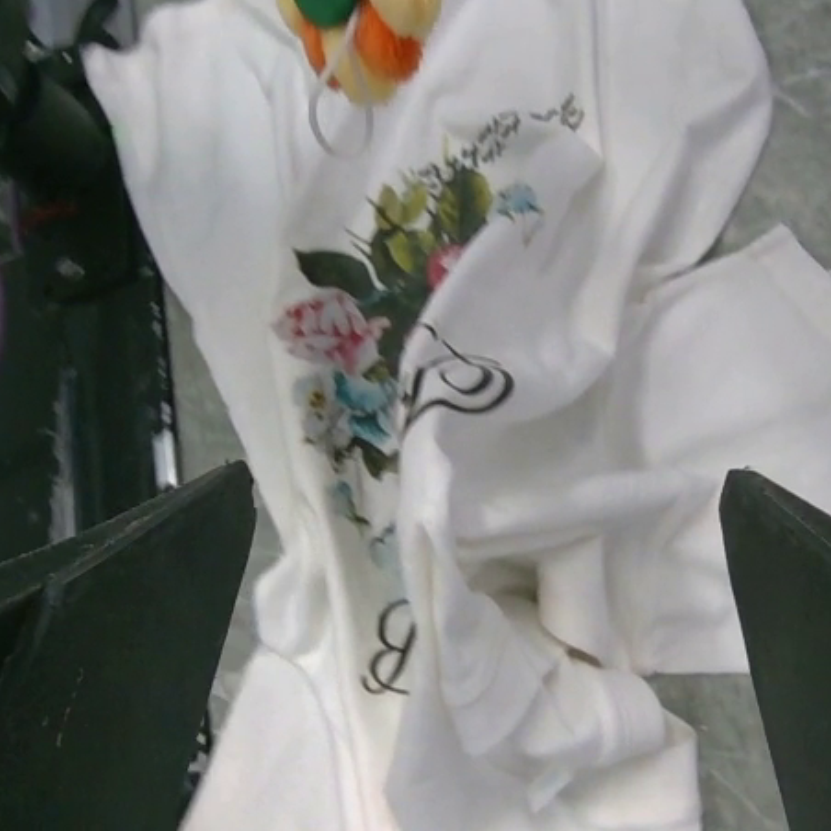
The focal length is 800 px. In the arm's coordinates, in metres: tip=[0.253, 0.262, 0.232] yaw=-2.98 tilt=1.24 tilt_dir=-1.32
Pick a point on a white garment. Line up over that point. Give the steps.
White garment: at (497, 431)
Where the gripper would land: (622, 595)
Gap right in the image ≈ -0.032 m
Gap up in the image ≈ 0.051 m
Image right, in the arm's axes = (cos(yaw), sin(yaw)) = (cos(-2.98), sin(-2.98)) = (-0.987, -0.161)
Image up, in the arm's axes = (-sin(yaw), cos(yaw)) = (0.161, -0.987)
Move = gap right · image right + gap up · image up = -0.032 · (-0.987, -0.161) + 0.051 · (0.161, -0.987) = (0.040, -0.045) m
Target = tip + move = (0.253, 0.262) + (0.040, -0.045) = (0.293, 0.217) m
Length of the move = √(0.040² + (-0.045)²) = 0.060 m
Already lined up (within 0.02 m)? 0.060 ≥ 0.02, so no
